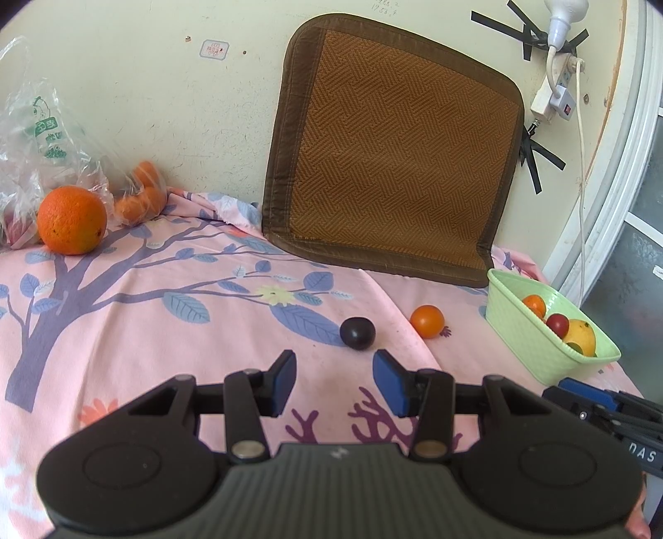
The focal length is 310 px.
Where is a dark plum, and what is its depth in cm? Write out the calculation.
Position in the image: (357, 333)
Endpoints: (339, 333), (376, 333)
Apparent size = 376 − 339 = 37 px
Physical size ≈ 2.6 cm
Distance = focal length × physical size ÷ apparent size = 310 × 2.6 ÷ 37 = 21.8 cm
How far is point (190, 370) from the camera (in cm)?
16.0
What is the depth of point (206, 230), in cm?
33.2
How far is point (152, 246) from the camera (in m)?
0.256
